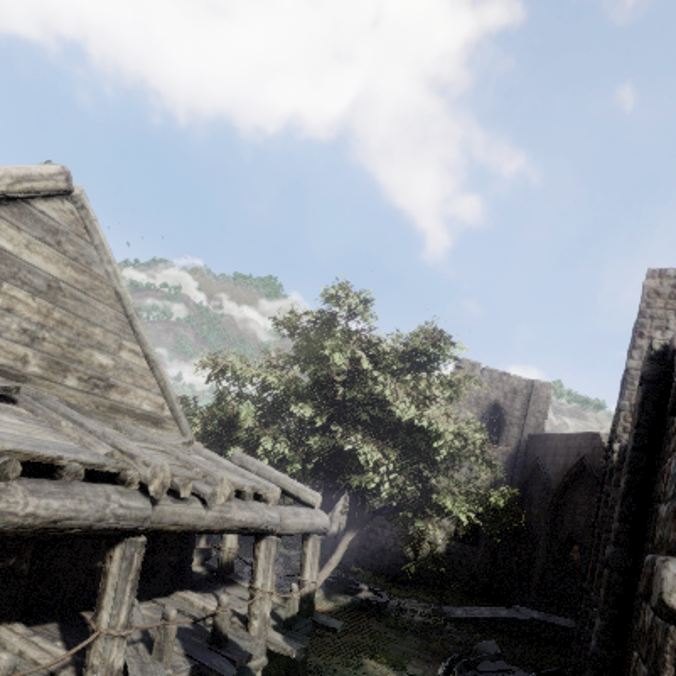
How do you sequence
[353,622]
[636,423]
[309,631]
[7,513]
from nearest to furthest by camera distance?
1. [7,513]
2. [636,423]
3. [309,631]
4. [353,622]

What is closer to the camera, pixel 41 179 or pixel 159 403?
pixel 41 179

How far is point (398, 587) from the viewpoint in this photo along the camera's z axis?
2693 centimetres

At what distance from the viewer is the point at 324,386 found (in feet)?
56.6

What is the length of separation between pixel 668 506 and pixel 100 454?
17.8 feet

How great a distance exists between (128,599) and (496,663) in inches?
475

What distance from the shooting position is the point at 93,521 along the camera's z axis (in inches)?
208

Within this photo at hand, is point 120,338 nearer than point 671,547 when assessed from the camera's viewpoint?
No

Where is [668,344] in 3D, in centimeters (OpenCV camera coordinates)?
(464, 17, 786)

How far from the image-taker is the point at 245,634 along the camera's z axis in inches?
354

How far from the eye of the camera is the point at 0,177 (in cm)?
680

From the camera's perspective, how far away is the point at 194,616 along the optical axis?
9064 millimetres

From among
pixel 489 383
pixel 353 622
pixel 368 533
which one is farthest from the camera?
pixel 489 383

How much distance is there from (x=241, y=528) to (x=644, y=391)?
20.9ft

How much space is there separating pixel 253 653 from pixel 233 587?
3.50m

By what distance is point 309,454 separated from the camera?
705 inches

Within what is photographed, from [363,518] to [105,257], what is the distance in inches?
544

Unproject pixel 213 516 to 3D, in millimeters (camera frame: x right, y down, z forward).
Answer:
(-1850, 2663, 7577)

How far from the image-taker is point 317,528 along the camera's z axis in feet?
37.7

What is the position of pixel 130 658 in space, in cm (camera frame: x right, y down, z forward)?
(-271, 418, 638)

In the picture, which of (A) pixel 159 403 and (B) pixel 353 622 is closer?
(A) pixel 159 403

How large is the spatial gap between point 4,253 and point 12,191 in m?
0.77

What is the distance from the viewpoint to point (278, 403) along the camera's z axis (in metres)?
20.4
